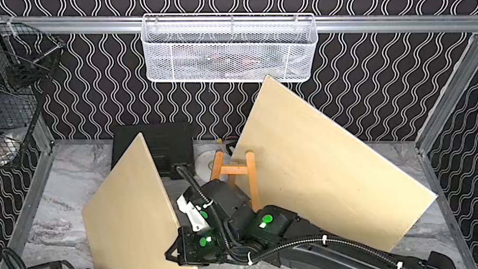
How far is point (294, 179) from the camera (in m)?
0.918
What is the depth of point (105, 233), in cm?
99.1
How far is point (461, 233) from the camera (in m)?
1.084
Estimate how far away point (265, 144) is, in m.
0.962
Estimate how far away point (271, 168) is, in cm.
94.7
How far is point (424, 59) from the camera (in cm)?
105.0
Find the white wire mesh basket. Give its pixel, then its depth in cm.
(207, 46), 61.2 cm
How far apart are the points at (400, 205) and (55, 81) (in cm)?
93.4
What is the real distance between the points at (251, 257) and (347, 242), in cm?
13.6
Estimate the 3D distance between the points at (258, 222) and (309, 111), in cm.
36.9
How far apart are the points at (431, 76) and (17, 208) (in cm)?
121.0
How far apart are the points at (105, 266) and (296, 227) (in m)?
0.548
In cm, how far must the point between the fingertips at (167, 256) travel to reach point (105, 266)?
24.8
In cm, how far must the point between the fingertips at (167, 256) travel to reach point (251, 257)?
24.9
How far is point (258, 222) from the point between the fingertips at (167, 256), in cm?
25.7
